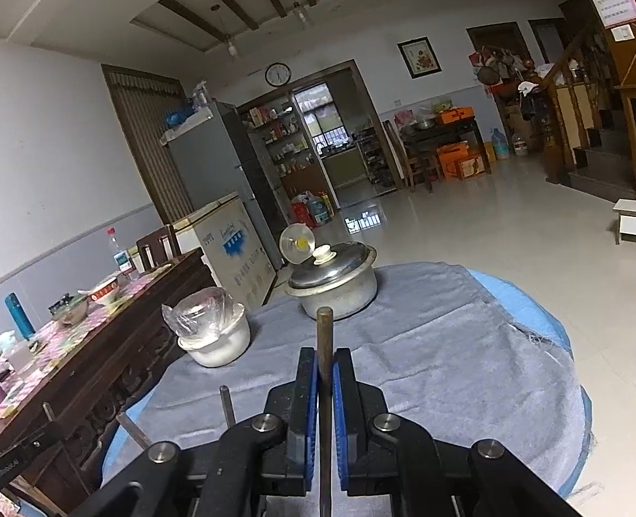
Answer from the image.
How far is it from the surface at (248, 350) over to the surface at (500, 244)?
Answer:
189 cm
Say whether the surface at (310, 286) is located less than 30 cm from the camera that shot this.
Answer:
no
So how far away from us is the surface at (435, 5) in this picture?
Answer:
365 cm
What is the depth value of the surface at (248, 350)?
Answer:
74 cm
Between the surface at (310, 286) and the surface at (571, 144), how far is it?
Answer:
306 cm
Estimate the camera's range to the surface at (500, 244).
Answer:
199 cm
